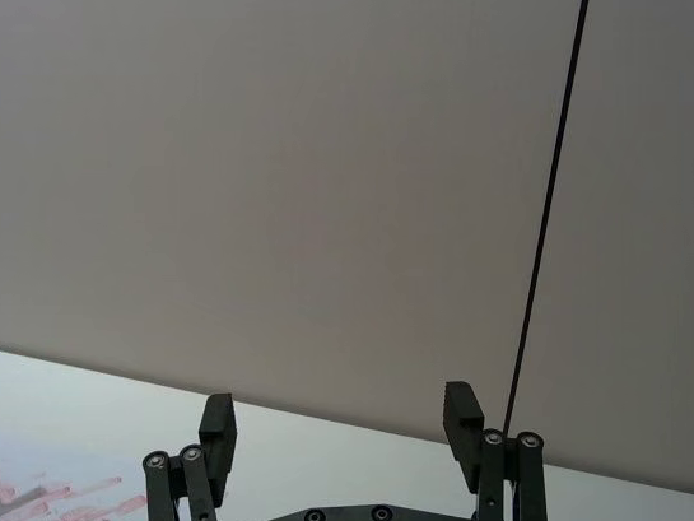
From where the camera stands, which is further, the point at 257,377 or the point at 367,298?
the point at 257,377

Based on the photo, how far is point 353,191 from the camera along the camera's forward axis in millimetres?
432

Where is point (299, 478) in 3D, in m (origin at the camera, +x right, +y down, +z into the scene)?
(-0.040, 0.183, 0.413)

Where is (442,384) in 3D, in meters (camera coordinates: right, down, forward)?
(0.087, 0.114, 0.461)

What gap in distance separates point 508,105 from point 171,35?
0.289 meters

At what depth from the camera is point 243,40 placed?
0.418 metres

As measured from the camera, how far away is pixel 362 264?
0.447 meters

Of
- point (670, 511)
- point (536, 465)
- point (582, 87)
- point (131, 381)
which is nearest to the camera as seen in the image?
point (536, 465)

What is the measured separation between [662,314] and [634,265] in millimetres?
47

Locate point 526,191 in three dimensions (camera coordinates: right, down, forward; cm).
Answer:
(14.2, -5.4, 40.2)

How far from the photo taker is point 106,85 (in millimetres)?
455

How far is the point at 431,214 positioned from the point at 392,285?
7.2 cm

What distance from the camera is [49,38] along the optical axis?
454 millimetres

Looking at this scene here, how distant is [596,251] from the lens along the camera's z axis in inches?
15.86

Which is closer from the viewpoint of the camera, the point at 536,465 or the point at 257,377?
the point at 536,465

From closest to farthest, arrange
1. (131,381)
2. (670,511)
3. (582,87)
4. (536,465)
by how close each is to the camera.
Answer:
(536,465) → (582,87) → (670,511) → (131,381)

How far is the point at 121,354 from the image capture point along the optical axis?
1.744ft

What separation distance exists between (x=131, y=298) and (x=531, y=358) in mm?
394

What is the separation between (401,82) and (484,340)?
0.229m

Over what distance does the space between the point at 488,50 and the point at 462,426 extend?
1.027 feet

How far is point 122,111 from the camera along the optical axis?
18.06 inches

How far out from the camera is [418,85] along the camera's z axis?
1.309 ft

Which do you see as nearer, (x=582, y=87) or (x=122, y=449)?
(x=582, y=87)
